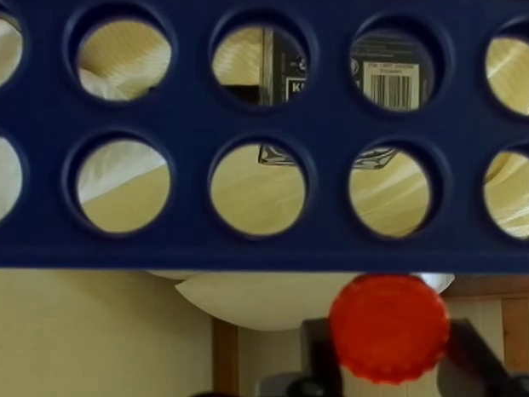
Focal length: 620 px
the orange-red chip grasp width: 3.0 cm
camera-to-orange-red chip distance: 16.1 cm
